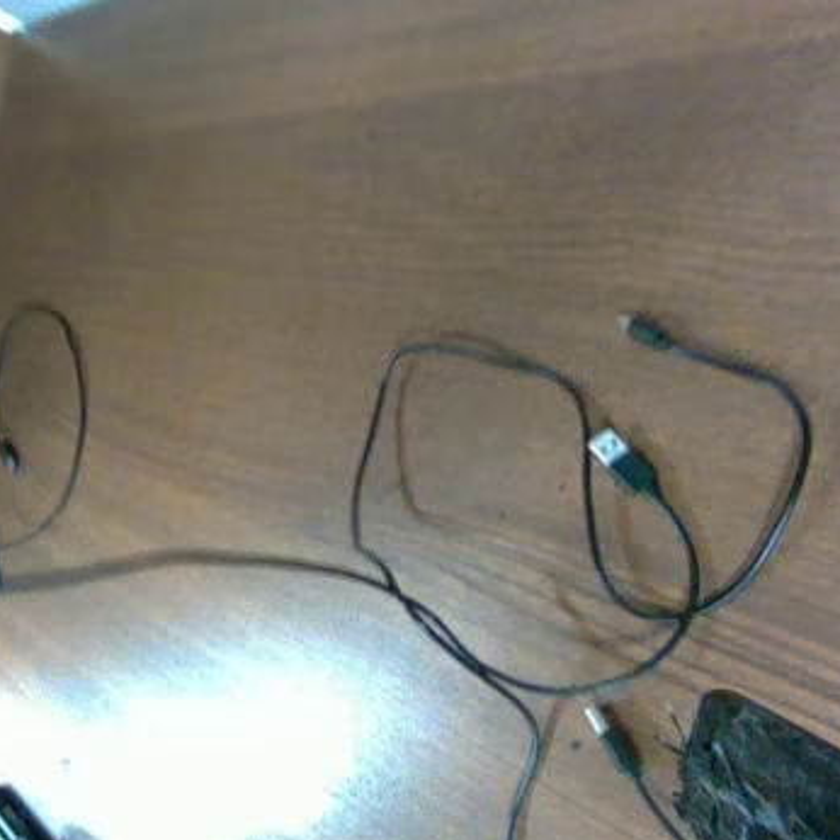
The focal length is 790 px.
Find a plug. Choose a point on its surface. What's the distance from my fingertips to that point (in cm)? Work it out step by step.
Where the fingertips would meet: pixel (314, 724), depth ≈ 9.5 cm
Plug: pixel (632, 472), depth ≈ 34.8 cm
Forward = object depth - fingertip depth = 34.8 - 9.5 = 25.3 cm
Right of the fingertips ≈ 14.0 cm
Down from the fingertips ≈ -1.8 cm
Total distance = √(forward² + right² + down²) = √(25.3² + 14.0² + (-1.8)²) = 29.0 cm
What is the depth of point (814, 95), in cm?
32.2
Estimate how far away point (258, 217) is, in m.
0.56
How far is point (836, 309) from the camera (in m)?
0.30
